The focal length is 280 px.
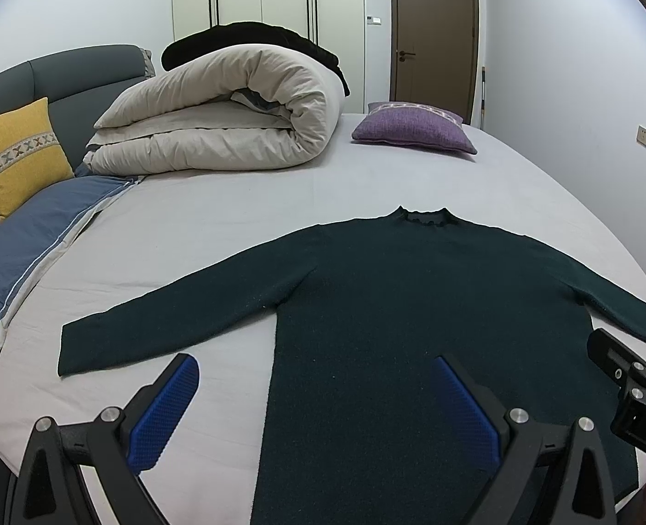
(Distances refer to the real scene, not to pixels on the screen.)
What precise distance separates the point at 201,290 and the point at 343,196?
0.337 m

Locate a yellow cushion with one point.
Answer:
(13, 151)

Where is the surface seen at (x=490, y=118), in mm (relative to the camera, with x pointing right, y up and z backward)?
(1538, 1307, -1978)

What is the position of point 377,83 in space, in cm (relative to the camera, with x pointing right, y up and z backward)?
(50.4, 160.1, -211.4)

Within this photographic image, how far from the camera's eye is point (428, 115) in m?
0.780

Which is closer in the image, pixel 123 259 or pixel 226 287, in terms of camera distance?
pixel 226 287

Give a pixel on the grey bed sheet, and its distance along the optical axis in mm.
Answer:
(230,211), 520 mm

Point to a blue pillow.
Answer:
[23,265]

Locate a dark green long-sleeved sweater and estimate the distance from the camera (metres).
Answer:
[404,303], 0.319 metres

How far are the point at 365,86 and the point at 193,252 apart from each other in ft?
7.707

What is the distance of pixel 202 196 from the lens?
58.0 cm

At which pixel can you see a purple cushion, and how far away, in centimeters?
(414,128), 76.9 centimeters

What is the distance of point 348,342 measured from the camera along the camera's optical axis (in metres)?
0.279

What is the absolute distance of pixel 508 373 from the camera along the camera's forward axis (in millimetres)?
223

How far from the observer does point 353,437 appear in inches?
7.83

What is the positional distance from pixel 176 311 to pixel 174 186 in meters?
0.468

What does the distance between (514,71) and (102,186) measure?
2.618 metres

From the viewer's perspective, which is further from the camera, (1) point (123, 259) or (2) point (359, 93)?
(2) point (359, 93)

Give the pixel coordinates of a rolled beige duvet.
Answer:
(230, 115)

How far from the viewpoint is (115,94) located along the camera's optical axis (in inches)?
34.02

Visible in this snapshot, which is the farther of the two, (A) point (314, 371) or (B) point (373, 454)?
(A) point (314, 371)

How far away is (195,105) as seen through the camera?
641 mm

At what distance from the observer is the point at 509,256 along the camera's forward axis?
379 mm
